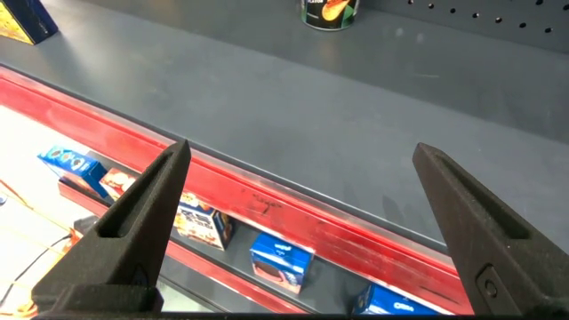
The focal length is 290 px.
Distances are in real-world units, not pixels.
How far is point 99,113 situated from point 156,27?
12.7cm

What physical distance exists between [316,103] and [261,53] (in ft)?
0.280

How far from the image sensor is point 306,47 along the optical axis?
296mm

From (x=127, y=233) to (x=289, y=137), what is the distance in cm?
16.4

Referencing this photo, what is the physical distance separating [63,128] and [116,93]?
0.073 metres

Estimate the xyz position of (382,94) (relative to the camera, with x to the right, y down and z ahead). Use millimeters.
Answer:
(88, -58, 258)

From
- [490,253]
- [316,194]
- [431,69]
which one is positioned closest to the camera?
[490,253]

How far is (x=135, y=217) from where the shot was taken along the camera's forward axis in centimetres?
8.6

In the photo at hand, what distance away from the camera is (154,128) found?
238mm

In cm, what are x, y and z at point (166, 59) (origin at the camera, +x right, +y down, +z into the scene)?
(-11.5, -10.0, 28.5)

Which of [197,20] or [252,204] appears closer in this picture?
[252,204]

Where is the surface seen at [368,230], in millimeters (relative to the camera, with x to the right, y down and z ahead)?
(56, 47, 192)

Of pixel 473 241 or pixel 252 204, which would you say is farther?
pixel 252 204

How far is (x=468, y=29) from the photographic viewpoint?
1.129ft

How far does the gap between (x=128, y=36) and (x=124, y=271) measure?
31.0 cm

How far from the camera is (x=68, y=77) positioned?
0.268 m

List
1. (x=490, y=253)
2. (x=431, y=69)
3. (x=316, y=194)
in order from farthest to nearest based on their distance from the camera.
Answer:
1. (x=431, y=69)
2. (x=316, y=194)
3. (x=490, y=253)

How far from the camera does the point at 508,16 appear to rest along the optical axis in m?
0.325

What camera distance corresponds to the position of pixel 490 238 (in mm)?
78

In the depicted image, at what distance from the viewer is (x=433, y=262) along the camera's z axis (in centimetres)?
18.1

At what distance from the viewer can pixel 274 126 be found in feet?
0.783

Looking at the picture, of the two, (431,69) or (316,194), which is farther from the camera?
(431,69)

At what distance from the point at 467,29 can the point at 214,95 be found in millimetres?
310
